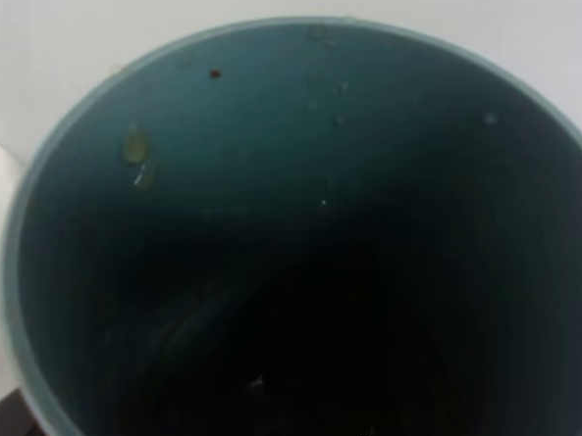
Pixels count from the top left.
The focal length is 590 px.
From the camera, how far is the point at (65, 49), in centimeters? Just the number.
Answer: 42.6
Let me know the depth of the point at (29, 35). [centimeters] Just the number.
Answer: 42.9
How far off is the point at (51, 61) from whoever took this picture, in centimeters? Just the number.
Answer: 43.5
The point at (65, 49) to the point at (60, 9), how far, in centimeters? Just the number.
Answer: 2.8
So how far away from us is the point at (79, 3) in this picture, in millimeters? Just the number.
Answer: 404
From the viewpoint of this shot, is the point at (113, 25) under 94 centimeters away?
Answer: yes
